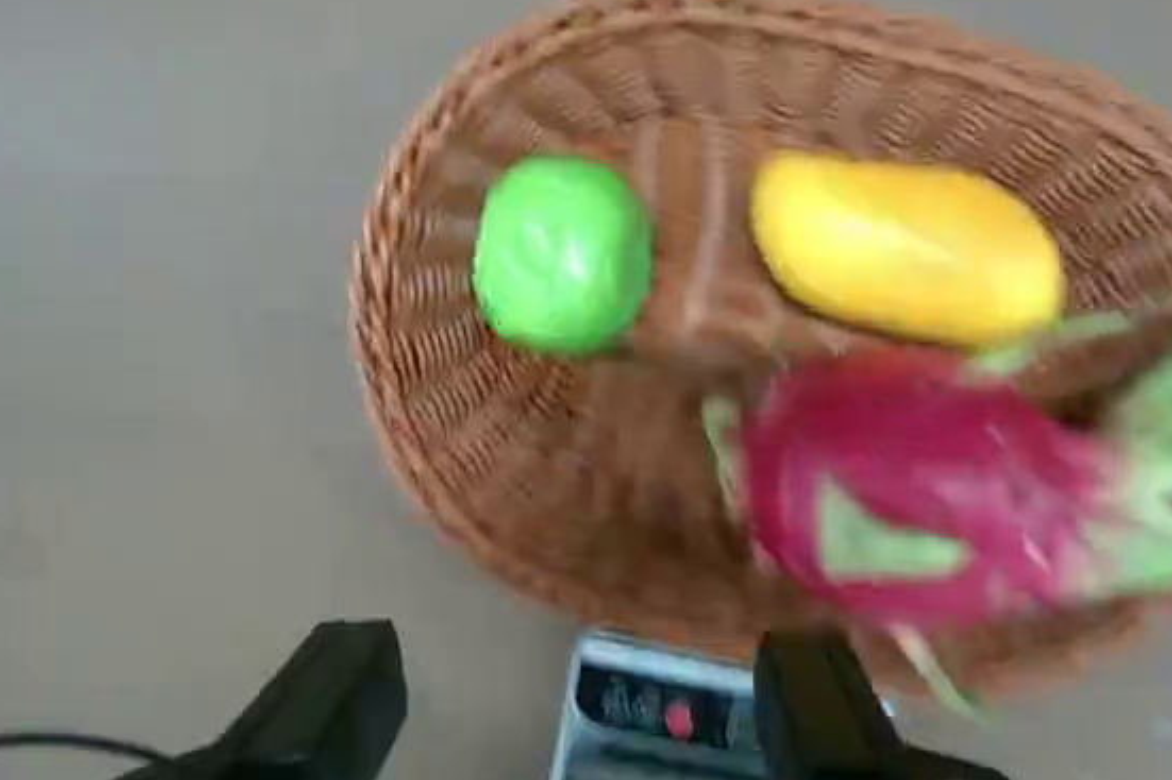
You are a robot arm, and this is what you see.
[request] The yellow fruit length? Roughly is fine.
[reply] Looks like 4 in.
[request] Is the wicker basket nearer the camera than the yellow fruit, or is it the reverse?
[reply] The yellow fruit is the nearer one.
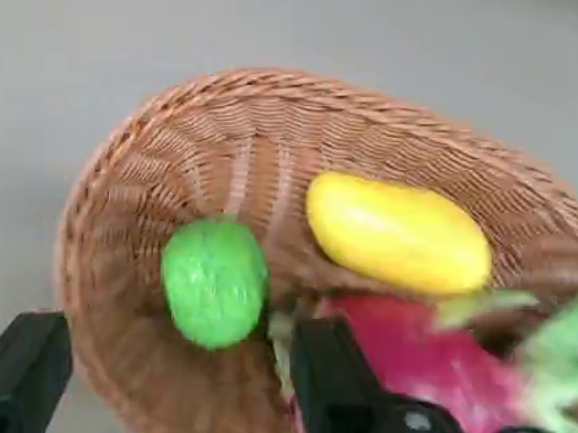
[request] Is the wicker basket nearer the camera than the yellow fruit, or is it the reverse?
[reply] The yellow fruit is the nearer one.
